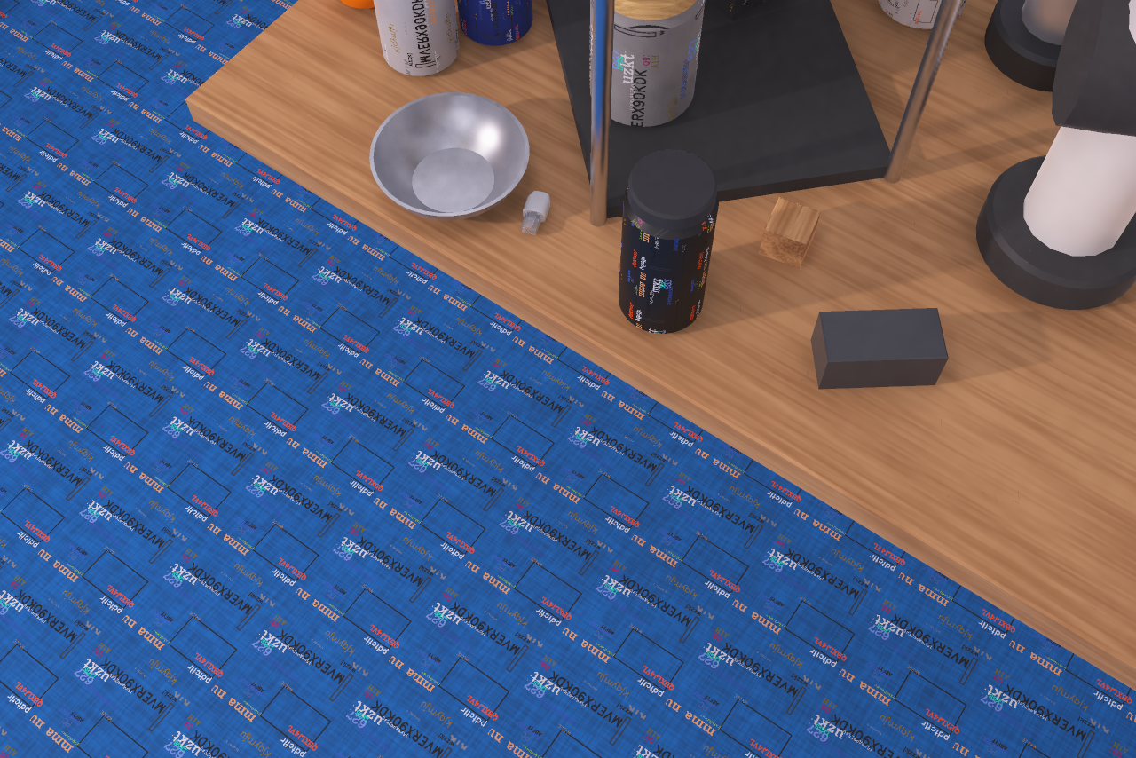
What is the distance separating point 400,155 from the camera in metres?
0.973

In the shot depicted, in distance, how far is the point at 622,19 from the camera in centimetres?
89.3

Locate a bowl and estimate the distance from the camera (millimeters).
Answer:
[449, 155], 986 millimeters

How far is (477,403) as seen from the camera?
1.840 meters

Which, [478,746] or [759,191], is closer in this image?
[759,191]

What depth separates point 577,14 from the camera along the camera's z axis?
1049 millimetres

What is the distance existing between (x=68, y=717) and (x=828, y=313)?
1215mm

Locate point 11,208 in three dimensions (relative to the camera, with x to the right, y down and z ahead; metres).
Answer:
(-0.908, -0.279, 2.027)

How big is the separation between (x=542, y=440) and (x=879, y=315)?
0.985m

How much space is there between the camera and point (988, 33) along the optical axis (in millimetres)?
1035

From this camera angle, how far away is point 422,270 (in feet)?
6.433

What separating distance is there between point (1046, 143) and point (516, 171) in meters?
0.425

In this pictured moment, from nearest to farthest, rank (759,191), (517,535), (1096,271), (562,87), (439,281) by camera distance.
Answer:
(1096,271) → (759,191) → (562,87) → (517,535) → (439,281)

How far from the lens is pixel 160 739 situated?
5.237ft

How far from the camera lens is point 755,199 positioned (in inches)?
38.09

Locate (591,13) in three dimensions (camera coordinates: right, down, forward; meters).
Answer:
(0.017, -0.271, 0.922)

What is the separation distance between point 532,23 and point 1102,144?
1.563 feet

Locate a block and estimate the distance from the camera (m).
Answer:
(879, 348), 0.853 m

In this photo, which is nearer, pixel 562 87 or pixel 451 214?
pixel 451 214
